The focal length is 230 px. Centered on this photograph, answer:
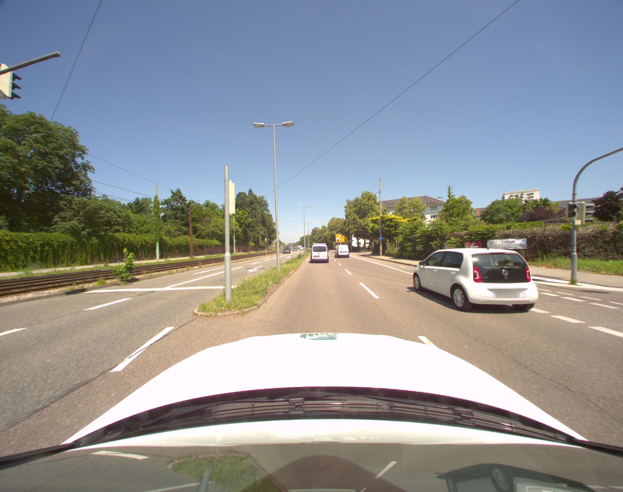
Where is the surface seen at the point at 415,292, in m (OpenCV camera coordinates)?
(3.30, 1.55, 7.70)

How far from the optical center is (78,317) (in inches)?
220

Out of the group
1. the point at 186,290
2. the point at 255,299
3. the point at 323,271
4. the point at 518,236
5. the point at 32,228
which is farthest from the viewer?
the point at 32,228

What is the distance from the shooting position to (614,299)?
6569mm

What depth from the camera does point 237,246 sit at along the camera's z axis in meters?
69.0

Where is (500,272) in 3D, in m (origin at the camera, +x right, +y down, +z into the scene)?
(3.78, 0.56, 4.77)

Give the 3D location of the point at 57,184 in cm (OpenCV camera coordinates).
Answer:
(-2592, -598, 2337)

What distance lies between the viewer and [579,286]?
8.70 meters

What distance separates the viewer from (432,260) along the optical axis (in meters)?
7.06

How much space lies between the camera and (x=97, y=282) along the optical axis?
12.1 metres

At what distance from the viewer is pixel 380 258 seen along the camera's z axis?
92.9 feet

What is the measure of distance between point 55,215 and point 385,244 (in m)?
36.2

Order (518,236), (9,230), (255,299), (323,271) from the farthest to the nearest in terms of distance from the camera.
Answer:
(9,230) > (518,236) > (323,271) > (255,299)

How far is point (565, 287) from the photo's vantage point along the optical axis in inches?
339

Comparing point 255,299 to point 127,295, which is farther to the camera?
point 127,295

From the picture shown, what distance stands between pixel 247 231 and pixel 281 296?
223 ft

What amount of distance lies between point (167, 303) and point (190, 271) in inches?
439

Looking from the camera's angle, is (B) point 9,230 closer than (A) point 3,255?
No

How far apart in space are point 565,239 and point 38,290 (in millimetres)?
26758

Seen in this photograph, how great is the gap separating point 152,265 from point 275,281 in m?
21.2

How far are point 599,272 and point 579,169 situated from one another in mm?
5555

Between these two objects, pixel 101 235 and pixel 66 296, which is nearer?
pixel 66 296

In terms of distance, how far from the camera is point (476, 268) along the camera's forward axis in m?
5.06
